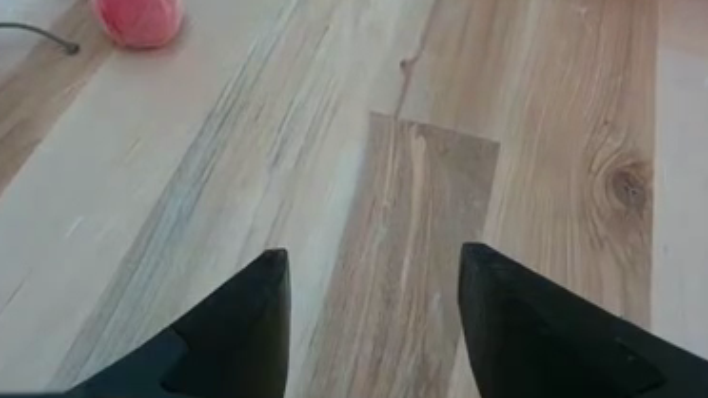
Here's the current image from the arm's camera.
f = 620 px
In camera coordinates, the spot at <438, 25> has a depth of 0.216 m.
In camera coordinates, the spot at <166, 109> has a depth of 0.188 m.
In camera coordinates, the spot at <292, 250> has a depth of 0.163 m.
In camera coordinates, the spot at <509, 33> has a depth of 0.215 m.
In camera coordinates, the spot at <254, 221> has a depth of 0.167 m.
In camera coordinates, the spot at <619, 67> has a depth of 0.207 m.
